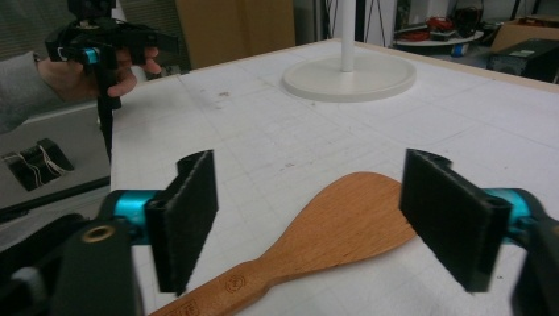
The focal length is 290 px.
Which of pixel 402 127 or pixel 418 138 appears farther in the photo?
pixel 402 127

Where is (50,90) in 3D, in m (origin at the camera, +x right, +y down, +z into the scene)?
(-0.306, -0.090, 0.381)

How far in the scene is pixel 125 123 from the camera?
0.411m

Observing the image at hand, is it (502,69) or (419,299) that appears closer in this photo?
(419,299)

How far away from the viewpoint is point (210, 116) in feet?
1.300

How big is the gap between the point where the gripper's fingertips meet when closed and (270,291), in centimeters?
9.4

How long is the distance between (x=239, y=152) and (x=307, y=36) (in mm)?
2229

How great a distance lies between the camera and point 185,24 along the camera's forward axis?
1730mm

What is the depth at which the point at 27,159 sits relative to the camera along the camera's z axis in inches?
55.41

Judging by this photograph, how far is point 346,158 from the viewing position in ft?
0.905

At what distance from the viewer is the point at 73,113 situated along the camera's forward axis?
89.39 inches

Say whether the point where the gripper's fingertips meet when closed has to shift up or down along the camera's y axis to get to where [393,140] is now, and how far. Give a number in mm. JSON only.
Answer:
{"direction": "up", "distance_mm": 24}

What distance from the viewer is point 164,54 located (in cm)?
238.1

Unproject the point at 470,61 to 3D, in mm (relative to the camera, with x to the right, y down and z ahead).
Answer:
(1610, -815, 2400)

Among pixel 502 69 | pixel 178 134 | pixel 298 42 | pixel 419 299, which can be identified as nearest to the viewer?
pixel 419 299

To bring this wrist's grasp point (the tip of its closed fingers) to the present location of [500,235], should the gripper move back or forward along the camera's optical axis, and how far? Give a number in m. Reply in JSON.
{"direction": "back", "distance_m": 0.051}

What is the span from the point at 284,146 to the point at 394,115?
0.143 metres

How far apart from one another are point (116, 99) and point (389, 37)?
2530 millimetres

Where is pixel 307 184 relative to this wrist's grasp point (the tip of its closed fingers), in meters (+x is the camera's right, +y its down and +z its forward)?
(0.016, 0.017, 0.137)

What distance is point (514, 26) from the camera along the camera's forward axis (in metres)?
2.050

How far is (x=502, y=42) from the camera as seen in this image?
2147 mm

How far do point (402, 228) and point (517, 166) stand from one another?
0.135 m

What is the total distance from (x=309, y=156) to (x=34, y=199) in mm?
1579

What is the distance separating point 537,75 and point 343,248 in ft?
5.761

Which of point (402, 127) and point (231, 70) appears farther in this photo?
point (231, 70)

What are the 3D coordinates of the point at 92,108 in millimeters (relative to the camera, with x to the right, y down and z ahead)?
(-1526, -402, 2332)

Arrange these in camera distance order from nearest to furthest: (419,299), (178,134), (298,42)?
(419,299)
(178,134)
(298,42)
